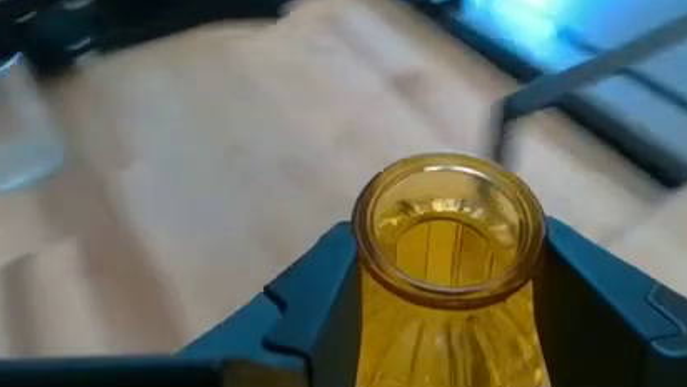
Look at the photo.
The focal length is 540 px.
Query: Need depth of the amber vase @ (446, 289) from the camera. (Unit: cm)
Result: 9.0 cm
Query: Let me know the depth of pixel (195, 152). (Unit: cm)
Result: 42.9 cm
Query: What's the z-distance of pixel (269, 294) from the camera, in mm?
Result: 76 mm
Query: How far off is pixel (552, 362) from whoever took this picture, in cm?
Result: 8.7 cm
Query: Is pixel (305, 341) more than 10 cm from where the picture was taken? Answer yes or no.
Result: no
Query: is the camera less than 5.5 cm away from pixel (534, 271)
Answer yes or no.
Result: no
